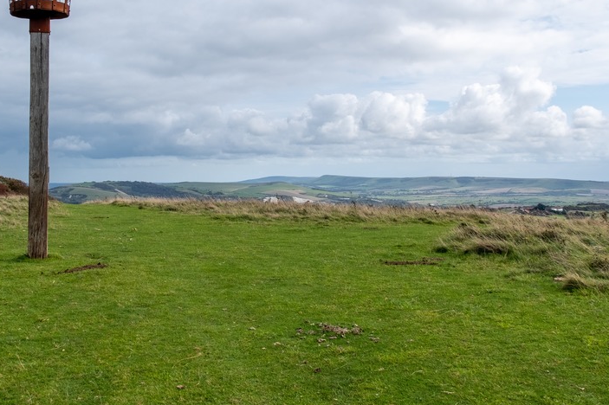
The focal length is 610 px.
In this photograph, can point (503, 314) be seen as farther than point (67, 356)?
Yes

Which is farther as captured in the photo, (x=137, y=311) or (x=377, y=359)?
(x=137, y=311)

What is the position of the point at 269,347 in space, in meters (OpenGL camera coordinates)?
(-0.49, -1.97, -8.52)

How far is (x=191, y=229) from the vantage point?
2378 cm

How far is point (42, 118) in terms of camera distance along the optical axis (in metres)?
14.4

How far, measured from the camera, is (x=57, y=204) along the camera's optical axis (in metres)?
35.6

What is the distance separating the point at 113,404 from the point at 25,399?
977 mm

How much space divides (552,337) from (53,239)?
50.0 feet

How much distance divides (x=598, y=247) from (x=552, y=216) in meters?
9.99

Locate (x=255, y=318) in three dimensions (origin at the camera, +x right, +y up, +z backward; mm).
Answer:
(-814, -1867, -9990)

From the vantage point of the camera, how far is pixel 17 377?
713 centimetres

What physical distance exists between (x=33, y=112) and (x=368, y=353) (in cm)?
1049

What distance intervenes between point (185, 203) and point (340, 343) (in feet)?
99.6

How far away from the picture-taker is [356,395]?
22.7 ft

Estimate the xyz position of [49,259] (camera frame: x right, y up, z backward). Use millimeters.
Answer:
(-6216, -1376, -14645)

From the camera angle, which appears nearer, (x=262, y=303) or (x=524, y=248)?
(x=262, y=303)

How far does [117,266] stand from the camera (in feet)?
46.5

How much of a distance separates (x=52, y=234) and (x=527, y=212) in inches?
914

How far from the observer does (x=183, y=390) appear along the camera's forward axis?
691 centimetres

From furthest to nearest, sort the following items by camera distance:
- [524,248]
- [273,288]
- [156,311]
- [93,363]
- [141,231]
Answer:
[141,231]
[524,248]
[273,288]
[156,311]
[93,363]

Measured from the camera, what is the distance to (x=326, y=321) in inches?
391

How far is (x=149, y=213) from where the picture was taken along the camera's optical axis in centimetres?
3258

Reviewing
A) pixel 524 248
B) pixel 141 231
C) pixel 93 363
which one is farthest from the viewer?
pixel 141 231
